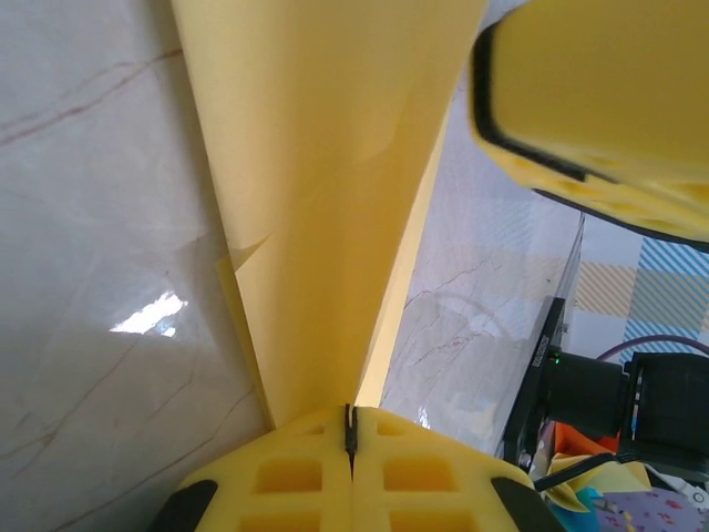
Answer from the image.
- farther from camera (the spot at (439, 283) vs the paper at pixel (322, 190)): spot at (439, 283)
